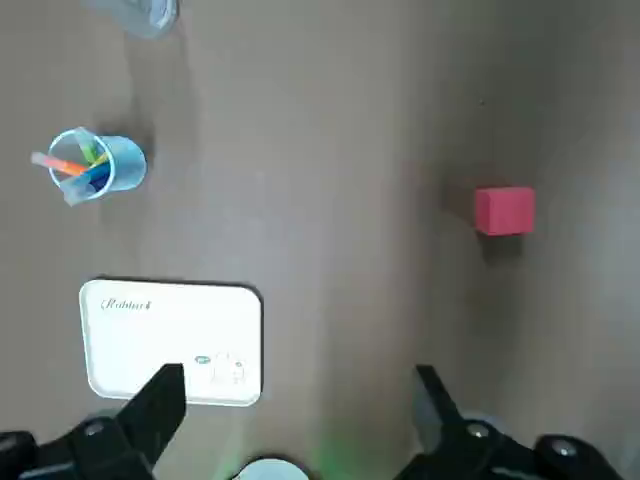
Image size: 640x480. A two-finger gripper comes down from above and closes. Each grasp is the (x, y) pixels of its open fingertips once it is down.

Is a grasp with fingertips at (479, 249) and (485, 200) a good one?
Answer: No

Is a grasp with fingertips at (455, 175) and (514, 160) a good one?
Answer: No

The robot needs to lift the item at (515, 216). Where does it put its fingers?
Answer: [[505, 237], [507, 181]]

